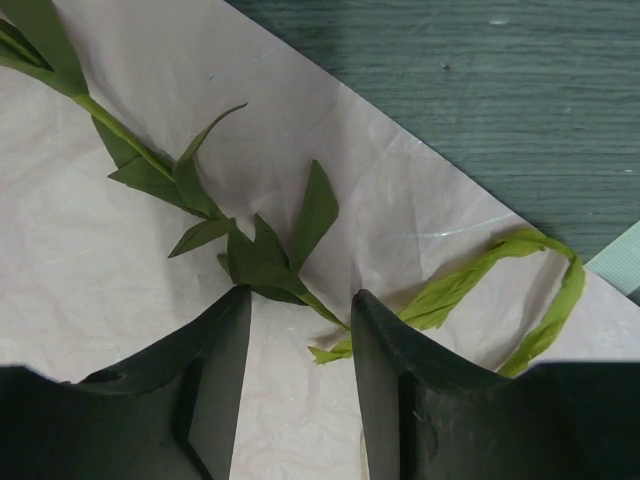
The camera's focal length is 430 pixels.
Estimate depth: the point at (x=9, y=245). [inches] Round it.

5 in

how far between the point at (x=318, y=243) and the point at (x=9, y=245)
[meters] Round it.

0.10 m

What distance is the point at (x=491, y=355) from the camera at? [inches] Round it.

6 in

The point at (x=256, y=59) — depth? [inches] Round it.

4 in

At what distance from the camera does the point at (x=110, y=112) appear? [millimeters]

113 mm

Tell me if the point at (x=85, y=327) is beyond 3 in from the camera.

yes

